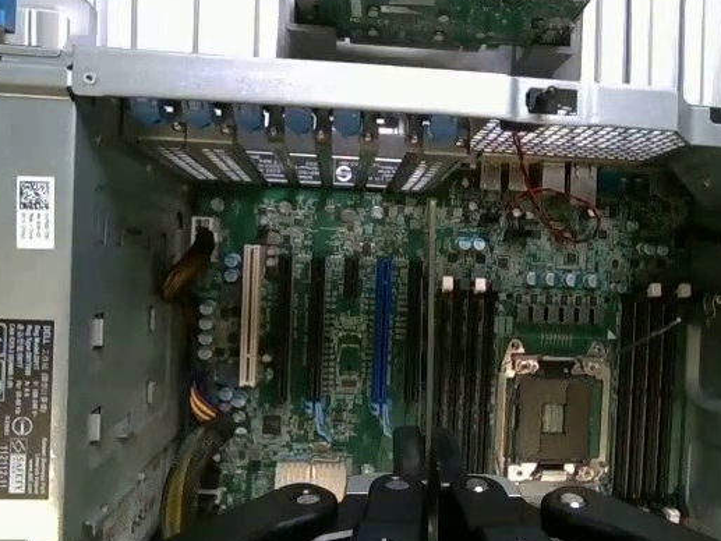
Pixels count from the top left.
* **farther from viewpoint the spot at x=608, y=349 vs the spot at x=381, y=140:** spot at x=608, y=349
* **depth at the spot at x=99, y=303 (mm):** 227
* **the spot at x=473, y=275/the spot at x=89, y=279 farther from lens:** spot at x=473, y=275
